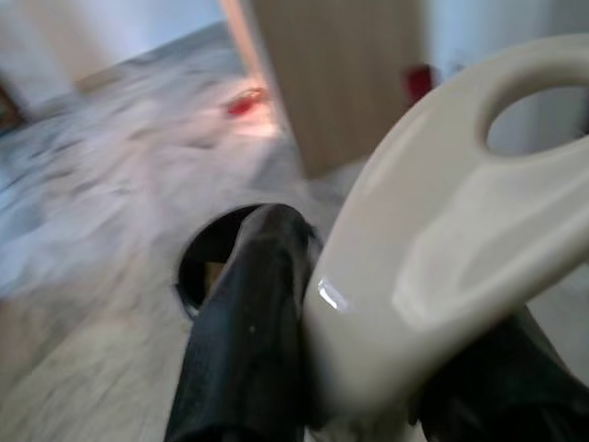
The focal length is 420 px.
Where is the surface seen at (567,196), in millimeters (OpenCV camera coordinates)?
(43, -4, 66)

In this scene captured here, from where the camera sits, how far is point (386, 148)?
0.240 feet

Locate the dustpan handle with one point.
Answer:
[448,249]

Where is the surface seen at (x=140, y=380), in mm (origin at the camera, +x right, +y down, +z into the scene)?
(-359, 370, 952)

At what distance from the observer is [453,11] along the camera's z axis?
3.090 feet

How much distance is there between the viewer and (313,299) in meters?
0.064

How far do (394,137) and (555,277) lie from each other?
0.116ft

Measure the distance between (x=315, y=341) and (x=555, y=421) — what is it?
41 millimetres

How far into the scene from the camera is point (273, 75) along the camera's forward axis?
106.7 cm

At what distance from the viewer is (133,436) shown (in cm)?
86.3

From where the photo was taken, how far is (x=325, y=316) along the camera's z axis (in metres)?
0.063

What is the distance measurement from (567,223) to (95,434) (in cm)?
106.1

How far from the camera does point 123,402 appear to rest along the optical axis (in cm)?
92.4

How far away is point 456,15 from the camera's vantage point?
0.937 m
